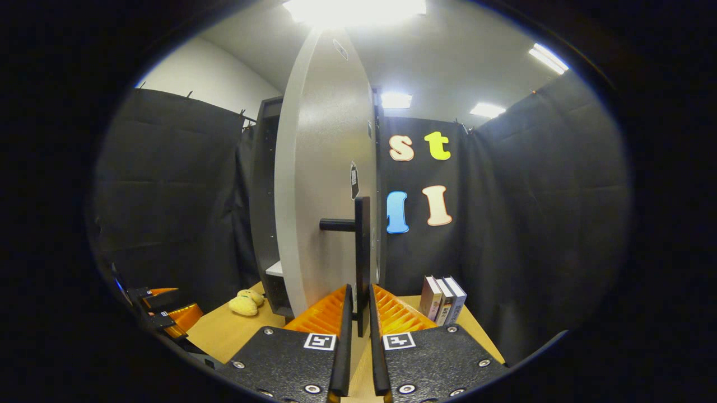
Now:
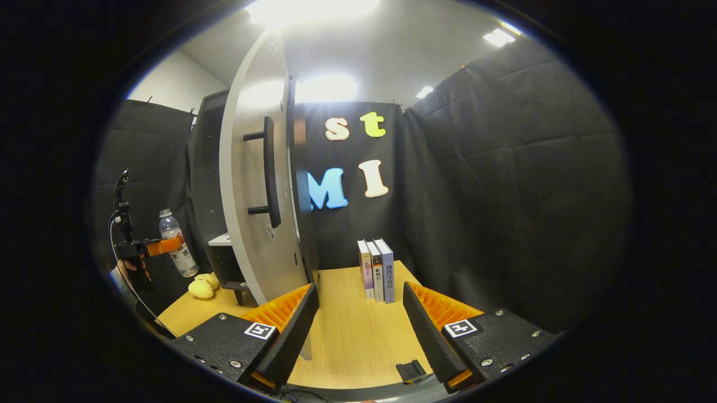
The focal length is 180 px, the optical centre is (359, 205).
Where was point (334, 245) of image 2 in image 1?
[389, 271]
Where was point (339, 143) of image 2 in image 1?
[404, 163]
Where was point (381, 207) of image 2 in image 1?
[442, 236]
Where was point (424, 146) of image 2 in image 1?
[491, 175]
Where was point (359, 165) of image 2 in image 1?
[423, 190]
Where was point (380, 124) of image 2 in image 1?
[444, 146]
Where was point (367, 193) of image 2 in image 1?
[430, 221]
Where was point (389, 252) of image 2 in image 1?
[462, 294]
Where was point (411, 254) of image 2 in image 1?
[464, 285]
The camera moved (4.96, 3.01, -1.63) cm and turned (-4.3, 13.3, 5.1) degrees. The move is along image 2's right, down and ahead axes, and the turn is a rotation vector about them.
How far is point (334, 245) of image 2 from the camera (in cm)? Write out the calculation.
In image 1: (389, 271)
Lens distortion: too large to triangulate
Estimated depth ≈ 40.5 cm
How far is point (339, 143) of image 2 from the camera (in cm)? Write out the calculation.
In image 1: (404, 163)
Lens distortion: too large to triangulate
Estimated depth ≈ 41.9 cm
